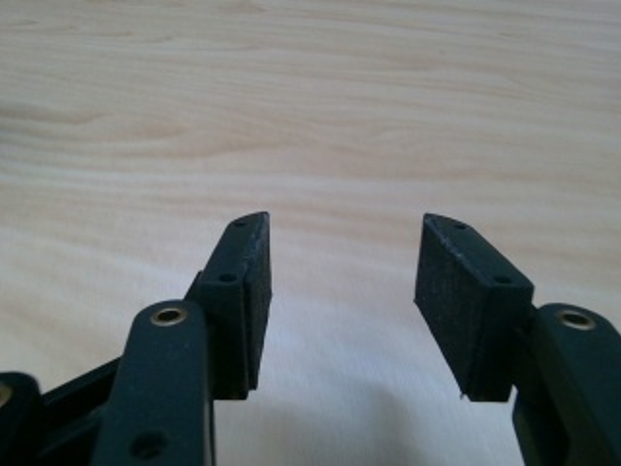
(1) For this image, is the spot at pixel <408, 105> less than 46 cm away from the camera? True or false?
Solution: True.
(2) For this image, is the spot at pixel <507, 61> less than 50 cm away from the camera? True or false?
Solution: True.
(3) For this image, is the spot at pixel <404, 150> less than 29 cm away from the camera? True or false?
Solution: True.
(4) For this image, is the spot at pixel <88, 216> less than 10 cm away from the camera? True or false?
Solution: False.
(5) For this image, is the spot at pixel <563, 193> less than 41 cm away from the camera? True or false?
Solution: True.
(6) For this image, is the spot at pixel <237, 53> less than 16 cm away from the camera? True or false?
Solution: False.
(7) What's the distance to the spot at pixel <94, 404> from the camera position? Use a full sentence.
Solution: From the viewpoint of this photo, the spot at pixel <94, 404> is 6.6 cm away.
